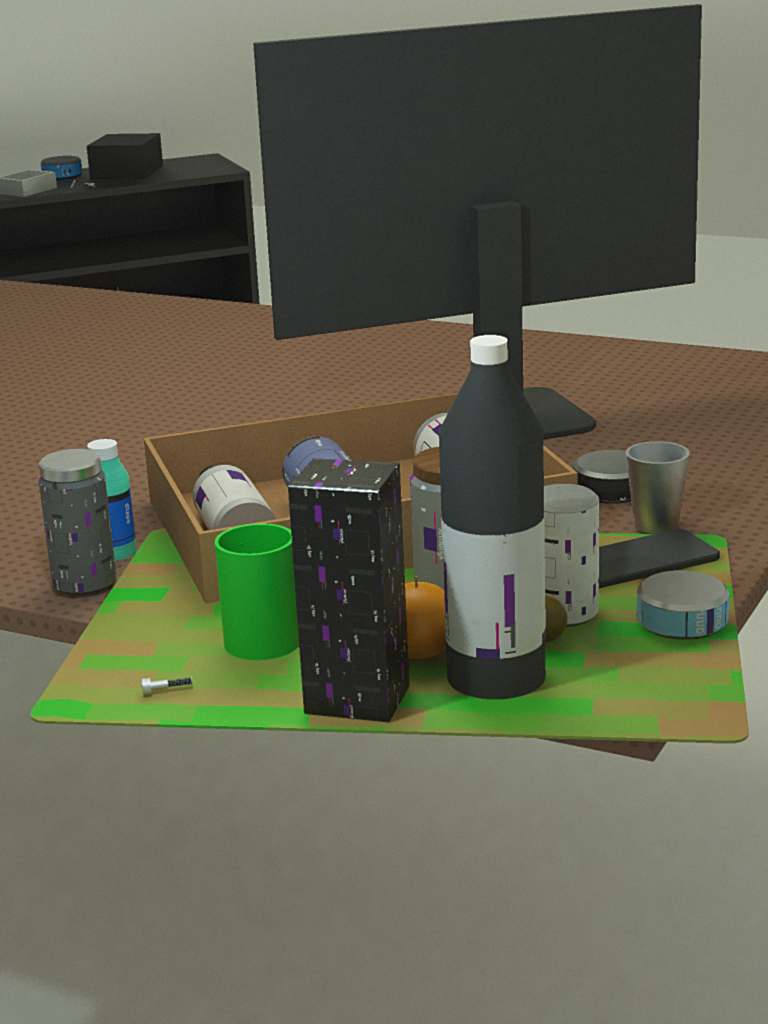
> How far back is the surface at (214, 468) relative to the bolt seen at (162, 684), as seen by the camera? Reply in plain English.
It's 1.1 ft deeper.
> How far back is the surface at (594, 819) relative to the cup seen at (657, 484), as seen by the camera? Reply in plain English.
It's 2.9 ft deeper.
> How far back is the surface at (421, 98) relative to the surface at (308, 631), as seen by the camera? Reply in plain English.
It's 1.8 ft deeper.
